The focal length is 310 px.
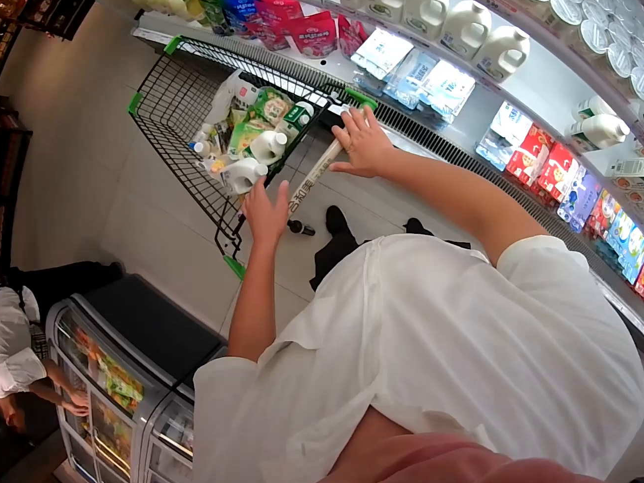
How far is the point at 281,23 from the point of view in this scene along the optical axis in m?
1.00

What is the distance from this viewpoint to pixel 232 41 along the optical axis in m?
1.19

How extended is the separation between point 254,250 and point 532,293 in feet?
1.79

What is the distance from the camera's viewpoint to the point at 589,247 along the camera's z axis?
1.04 metres

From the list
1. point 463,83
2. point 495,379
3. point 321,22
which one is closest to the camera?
point 495,379

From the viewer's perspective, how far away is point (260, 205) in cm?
68.3

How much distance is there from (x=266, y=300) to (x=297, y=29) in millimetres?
990

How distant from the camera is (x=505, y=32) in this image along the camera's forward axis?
49.6cm

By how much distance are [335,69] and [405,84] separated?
326 mm

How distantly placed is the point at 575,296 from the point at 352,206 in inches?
58.17

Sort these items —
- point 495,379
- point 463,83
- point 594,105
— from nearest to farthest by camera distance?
1. point 495,379
2. point 594,105
3. point 463,83

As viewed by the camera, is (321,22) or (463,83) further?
(321,22)

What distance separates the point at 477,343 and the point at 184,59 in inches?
54.15

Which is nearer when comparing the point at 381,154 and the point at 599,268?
the point at 381,154

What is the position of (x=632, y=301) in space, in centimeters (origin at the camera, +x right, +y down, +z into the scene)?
(166.7, 32.8, 98.1)

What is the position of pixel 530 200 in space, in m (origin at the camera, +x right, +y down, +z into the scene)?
(0.863, -0.174, 1.054)

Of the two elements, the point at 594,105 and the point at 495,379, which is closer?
the point at 495,379

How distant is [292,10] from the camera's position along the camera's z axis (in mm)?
987

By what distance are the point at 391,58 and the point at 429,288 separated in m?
0.82

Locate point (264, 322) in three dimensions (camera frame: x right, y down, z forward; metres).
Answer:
(-0.112, 0.154, 0.566)

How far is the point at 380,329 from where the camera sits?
29.3cm

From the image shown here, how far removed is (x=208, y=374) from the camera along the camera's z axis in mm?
402

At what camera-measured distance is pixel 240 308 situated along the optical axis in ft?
1.86
